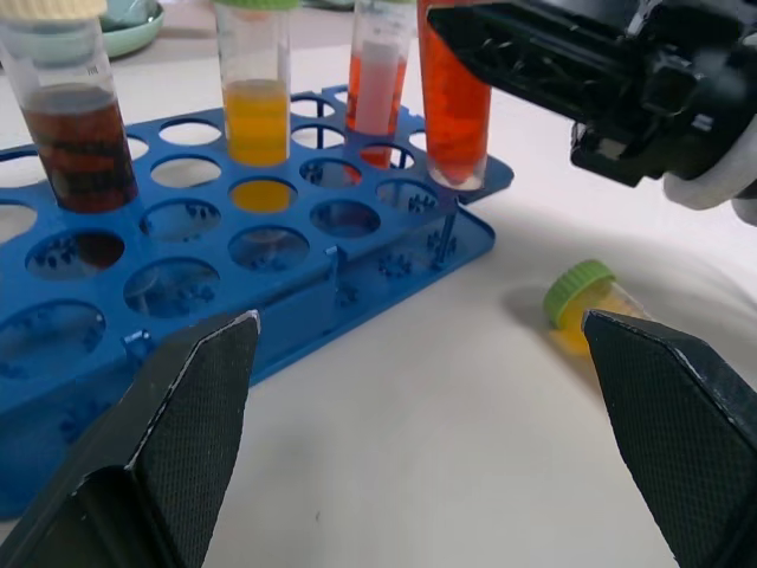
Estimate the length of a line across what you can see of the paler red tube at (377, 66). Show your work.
Actual size: about 2.8 cm
Opposite edges: (351, 64), (406, 69)
Apparent size = sqrt((406 - 351)^2 + (69 - 64)^2) = 55 px
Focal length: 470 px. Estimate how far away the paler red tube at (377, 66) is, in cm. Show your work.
Distance from the camera = focal length * actual size / apparent size = 470 * 2.8 / 55 = 23.9 cm
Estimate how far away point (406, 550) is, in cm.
13.8
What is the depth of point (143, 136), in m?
0.22
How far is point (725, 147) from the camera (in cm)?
15.8
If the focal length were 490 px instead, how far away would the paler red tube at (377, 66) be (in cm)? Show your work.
Distance from the camera = focal length * actual size / apparent size = 490 * 2.8 / 55 = 24.9 cm
